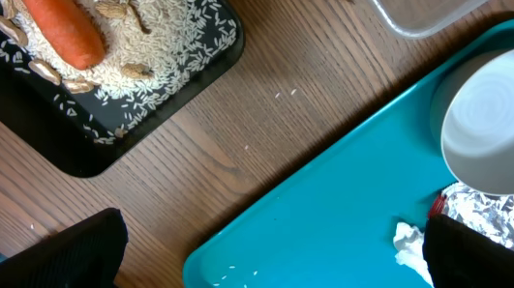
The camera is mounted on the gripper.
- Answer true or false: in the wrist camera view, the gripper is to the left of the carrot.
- false
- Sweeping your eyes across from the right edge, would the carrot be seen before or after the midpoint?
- after
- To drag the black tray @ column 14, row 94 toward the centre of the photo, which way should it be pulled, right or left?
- right
